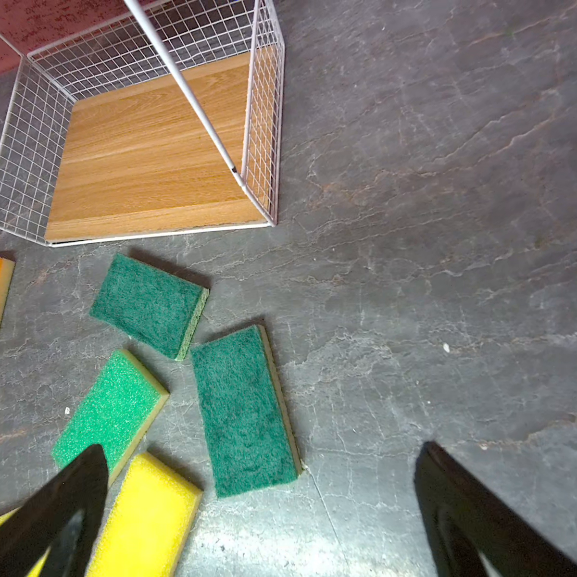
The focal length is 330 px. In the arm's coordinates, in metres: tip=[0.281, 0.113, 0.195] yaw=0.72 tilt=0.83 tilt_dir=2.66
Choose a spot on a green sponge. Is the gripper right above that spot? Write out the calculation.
Green sponge: at (244, 413)
Spot straight below the gripper: (337, 413)
Offset right in the picture ≈ -0.072 m
Offset up in the picture ≈ 0.000 m
Picture right, in the arm's axes = (cos(yaw), sin(yaw)) = (cos(0.72), sin(0.72)) = (0.752, 0.659)
Picture up, in the arm's axes = (-sin(yaw), cos(yaw)) = (-0.659, 0.752)
Move = offset right × picture right + offset up × picture up = -0.072 × (0.752, 0.659) + 0.000 × (-0.659, 0.752) = (-0.054, -0.047) m
New position = tip + move = (0.281, 0.113) + (-0.054, -0.047) = (0.227, 0.066) m
Distance to move = √((-0.054)² + (-0.047)²) = 0.072 m
Lined up (within 0.02 m)? 0.072 ≥ 0.02, so no
